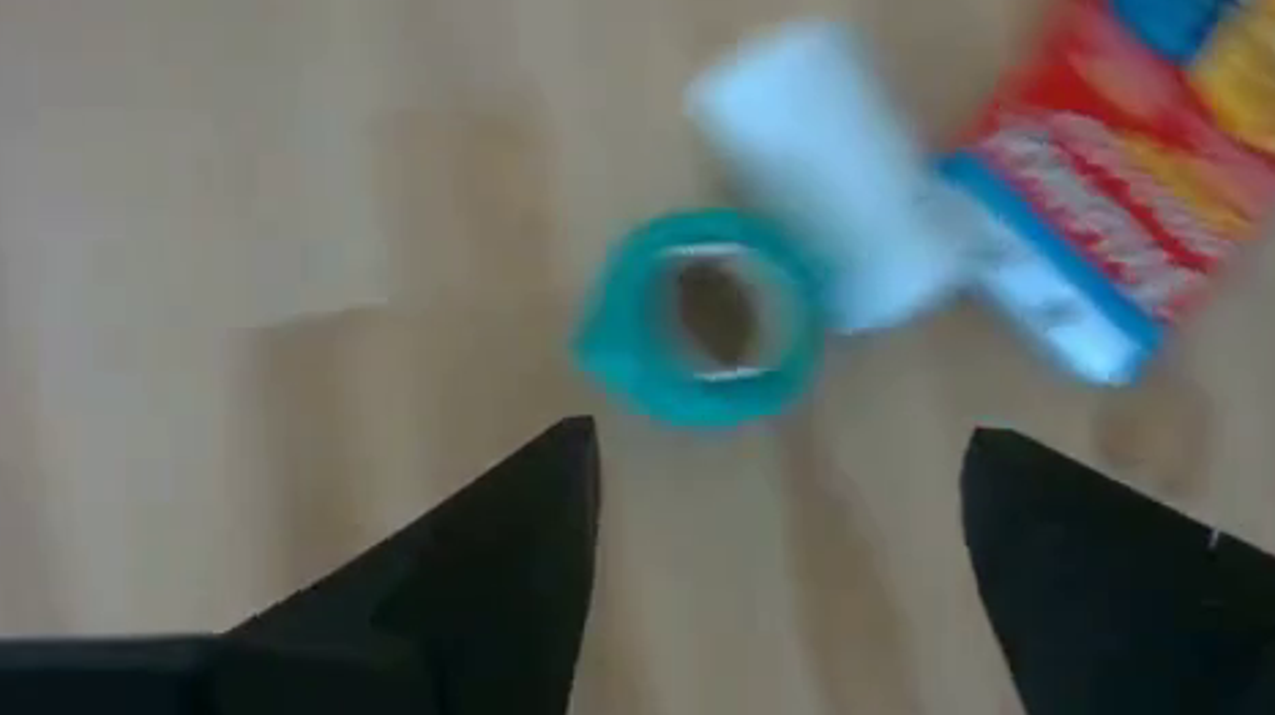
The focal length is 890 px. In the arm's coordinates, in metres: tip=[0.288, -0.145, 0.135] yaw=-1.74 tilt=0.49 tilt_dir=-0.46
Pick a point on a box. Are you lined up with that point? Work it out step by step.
Box: pixel (1175, 115)
Spot straight below the gripper: (677, 432)
Error right in the image ~ 0.121 m
Error up in the image ~ 0.077 m
Image right, in the arm's axes = (cos(yaw), sin(yaw)) = (cos(-1.74), sin(-1.74)) = (-0.168, -0.986)
Image up, in the arm's axes = (-sin(yaw), cos(yaw)) = (0.986, -0.168)
Move = error right * image right + error up * image up = 0.121 * (-0.168, -0.986) + 0.077 * (0.986, -0.168) = (0.056, -0.132) m
Goal = tip + move = (0.288, -0.145) + (0.056, -0.132) = (0.344, -0.277) m
Length of the move = sqrt(0.056**2 + (-0.132)**2) = 0.143 m
Lined up (within 0.02 m)? 0.143 >= 0.02, so no
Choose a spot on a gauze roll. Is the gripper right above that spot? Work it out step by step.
Gauze roll: pixel (817, 173)
Spot straight below the gripper: (677, 432)
Error right in the image ~ 0.027 m
Error up in the image ~ 0.057 m
Image right, in the arm's axes = (cos(yaw), sin(yaw)) = (cos(-1.74), sin(-1.74)) = (-0.168, -0.986)
Image up, in the arm's axes = (-sin(yaw), cos(yaw)) = (0.986, -0.168)
Move = error right * image right + error up * image up = 0.027 * (-0.168, -0.986) + 0.057 * (0.986, -0.168) = (0.052, -0.036) m
Goal = tip + move = (0.288, -0.145) + (0.052, -0.036) = (0.340, -0.181) m
Length of the move = sqrt(0.052**2 + (-0.036)**2) = 0.063 m
Lined up (within 0.02 m)? 0.063 >= 0.02, so no
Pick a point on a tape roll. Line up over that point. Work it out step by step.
Tape roll: pixel (700, 317)
Spot straight below the gripper: (677, 432)
Error right in the image ~ 0.005 m
Error up in the image ~ 0.028 m
Image right, in the arm's axes = (cos(yaw), sin(yaw)) = (cos(-1.74), sin(-1.74)) = (-0.168, -0.986)
Image up, in the arm's axes = (-sin(yaw), cos(yaw)) = (0.986, -0.168)
Move = error right * image right + error up * image up = 0.005 * (-0.168, -0.986) + 0.028 * (0.986, -0.168) = (0.027, -0.010) m
Goal = tip + move = (0.288, -0.145) + (0.027, -0.010) = (0.315, -0.155) m
Length of the move = sqrt(0.027**2 + (-0.010)**2) = 0.029 m
Lined up before moving (within 0.02 m)? 0.029 >= 0.02, so no
